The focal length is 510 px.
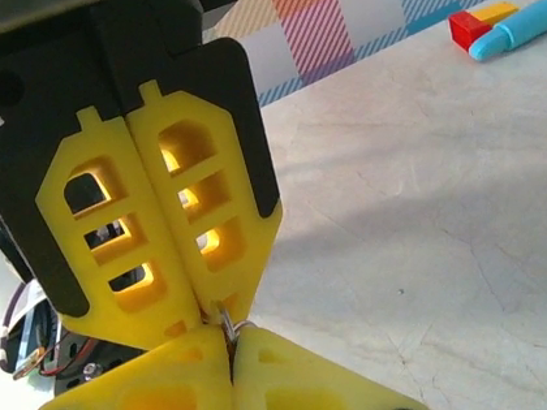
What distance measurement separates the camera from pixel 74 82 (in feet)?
0.27

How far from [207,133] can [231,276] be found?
1.26 inches

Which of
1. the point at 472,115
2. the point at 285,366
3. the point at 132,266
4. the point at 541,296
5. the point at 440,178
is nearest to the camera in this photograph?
the point at 285,366

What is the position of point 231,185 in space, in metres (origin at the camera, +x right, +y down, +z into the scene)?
(-0.009, -0.004, 0.103)

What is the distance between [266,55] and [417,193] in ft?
1.21

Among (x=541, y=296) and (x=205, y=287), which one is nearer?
(x=205, y=287)

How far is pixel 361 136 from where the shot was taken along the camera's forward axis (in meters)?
0.53

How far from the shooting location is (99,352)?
0.40 meters

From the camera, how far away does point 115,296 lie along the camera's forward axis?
101 mm

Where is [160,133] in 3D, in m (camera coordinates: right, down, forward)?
(-0.021, -0.013, 0.094)

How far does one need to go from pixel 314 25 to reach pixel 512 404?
0.56 meters

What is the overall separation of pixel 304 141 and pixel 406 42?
22.4 centimetres

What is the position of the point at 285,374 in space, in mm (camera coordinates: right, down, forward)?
(2, 24, 75)

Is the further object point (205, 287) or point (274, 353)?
point (205, 287)

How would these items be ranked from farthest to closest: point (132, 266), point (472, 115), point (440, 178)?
point (472, 115) > point (440, 178) > point (132, 266)

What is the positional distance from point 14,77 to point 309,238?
36.4 centimetres

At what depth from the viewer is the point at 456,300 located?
339 millimetres

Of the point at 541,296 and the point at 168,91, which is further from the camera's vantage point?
the point at 541,296

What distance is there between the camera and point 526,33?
0.54 meters

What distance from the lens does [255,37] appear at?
0.69 meters

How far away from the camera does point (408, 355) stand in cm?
31.9

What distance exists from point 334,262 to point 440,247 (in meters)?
0.08

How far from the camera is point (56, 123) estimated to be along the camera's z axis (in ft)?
0.27
